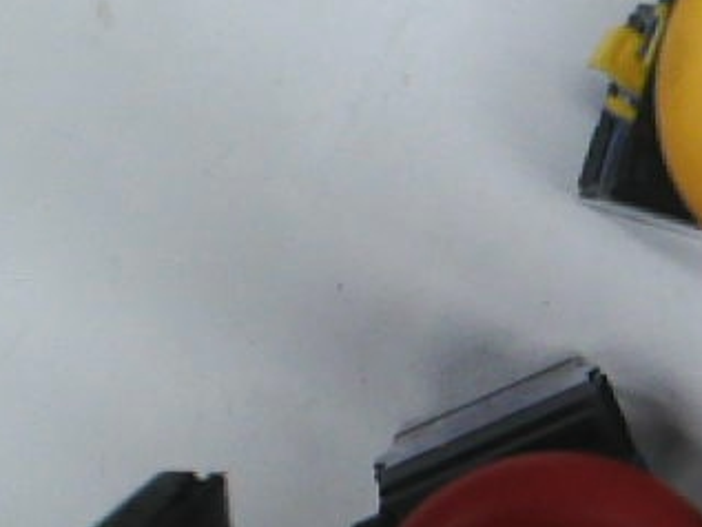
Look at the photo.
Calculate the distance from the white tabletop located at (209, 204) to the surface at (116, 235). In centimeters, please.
1.6 cm
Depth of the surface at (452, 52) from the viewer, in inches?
7.0 in
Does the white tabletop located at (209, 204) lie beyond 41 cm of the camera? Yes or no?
no
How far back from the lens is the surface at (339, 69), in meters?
0.179 m
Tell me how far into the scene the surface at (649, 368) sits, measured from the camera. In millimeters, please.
175 mm
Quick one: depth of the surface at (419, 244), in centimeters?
17.8 cm
